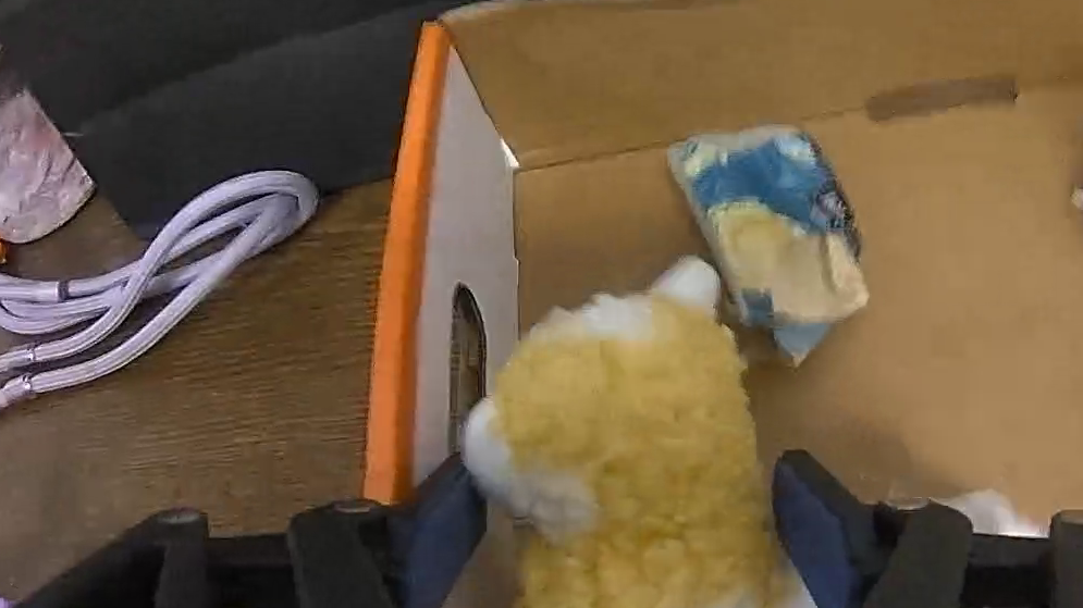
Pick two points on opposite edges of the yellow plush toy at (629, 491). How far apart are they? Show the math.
Physical size ≈ 4.3 cm
Edge pixels: (514, 515), (758, 466)
Size in the image = √((758 - 514)² + (515 - 466)²) = 249 px
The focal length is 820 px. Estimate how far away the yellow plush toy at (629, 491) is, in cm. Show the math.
Depth = focal length × physical size / size in the image = 820 × 4.3 / 249 = 14.2 cm
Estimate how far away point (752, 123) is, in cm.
27.3
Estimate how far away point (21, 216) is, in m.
0.313
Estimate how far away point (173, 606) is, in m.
0.071
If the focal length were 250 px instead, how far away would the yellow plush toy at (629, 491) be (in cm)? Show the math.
Depth = focal length × physical size / size in the image = 250 × 4.3 / 249 = 4.3 cm
